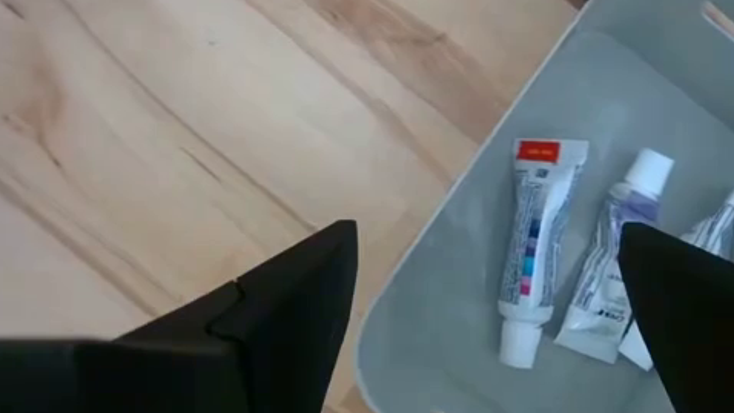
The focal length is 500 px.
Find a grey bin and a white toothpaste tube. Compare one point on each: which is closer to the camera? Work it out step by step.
Grey bin: pixel (648, 82), depth ≈ 25.1 cm
White toothpaste tube: pixel (550, 160), depth ≈ 22.2 cm
Comparison: 22.2 < 25.1
Answer: white toothpaste tube
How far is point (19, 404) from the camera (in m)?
0.035
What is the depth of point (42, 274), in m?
0.210
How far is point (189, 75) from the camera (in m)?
0.227
